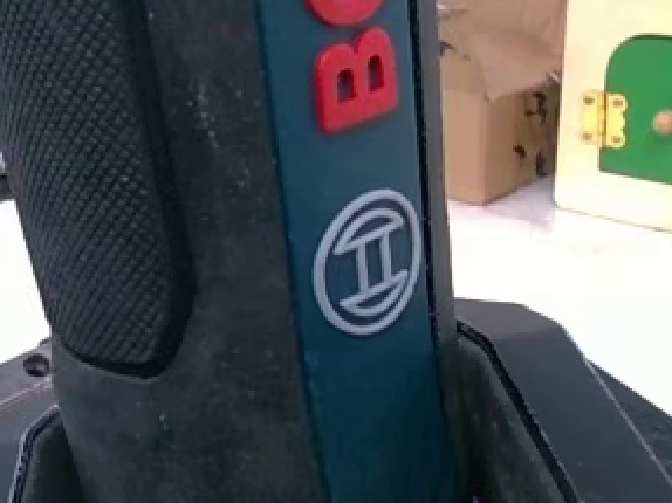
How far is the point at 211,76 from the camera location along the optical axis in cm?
6.1

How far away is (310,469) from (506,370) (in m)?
0.019

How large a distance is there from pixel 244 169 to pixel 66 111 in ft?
0.043

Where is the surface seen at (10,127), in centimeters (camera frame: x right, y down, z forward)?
(-2.4, -0.9, 6.7)

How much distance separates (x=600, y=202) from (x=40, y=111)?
52.7cm

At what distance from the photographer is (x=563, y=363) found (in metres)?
0.078

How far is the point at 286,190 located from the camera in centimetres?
6.3

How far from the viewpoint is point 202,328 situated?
66 mm

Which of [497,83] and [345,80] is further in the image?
[497,83]

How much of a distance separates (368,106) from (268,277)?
14 millimetres

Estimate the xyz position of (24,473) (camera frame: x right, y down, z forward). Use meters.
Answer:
(-0.026, 0.019, 0.073)

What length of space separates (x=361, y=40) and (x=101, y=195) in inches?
0.82

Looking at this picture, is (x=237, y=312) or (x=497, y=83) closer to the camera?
(x=237, y=312)

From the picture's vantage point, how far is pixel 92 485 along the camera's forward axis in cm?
7.6

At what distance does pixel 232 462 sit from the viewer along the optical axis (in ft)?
0.228

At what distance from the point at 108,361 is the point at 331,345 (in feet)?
0.056

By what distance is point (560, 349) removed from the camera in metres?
0.080

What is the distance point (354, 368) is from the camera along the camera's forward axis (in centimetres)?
7.0

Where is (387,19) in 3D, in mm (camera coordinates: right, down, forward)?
(3, -16, 67)

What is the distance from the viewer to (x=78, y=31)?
0.061 m
